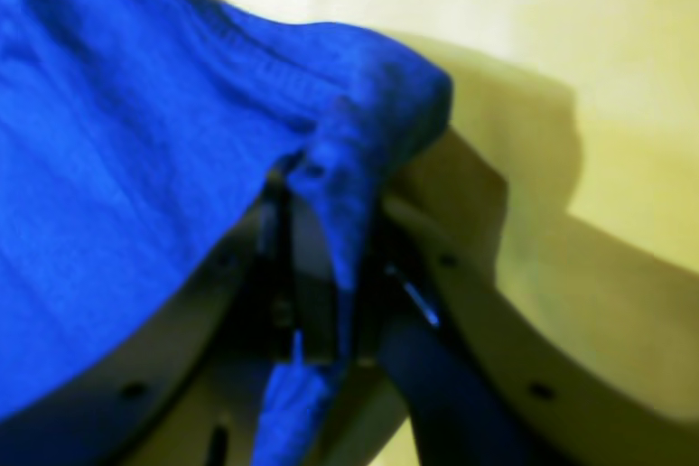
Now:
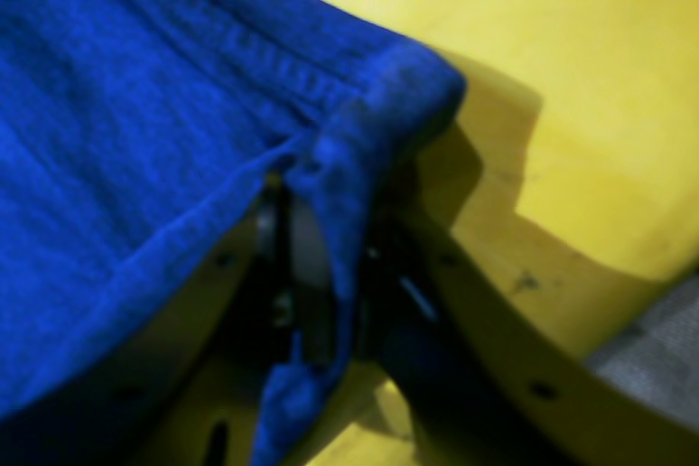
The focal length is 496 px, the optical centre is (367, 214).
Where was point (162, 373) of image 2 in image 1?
on the gripper
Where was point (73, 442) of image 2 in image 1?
on the gripper
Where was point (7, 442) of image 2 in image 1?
on the gripper
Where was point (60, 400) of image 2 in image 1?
on the gripper
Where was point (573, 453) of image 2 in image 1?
on the gripper
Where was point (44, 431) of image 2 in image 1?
on the gripper
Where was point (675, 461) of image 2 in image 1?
on the gripper
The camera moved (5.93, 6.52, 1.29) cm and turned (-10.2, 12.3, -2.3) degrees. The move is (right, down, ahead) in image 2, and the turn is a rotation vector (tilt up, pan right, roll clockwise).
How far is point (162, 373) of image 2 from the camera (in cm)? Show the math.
Same point in image 1: it moves with the camera, so can't triangulate
Depth by eye ≈ 6.1 cm
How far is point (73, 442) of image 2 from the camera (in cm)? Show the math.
Same point in image 1: it moves with the camera, so can't triangulate
Depth by eye ≈ 5.0 cm
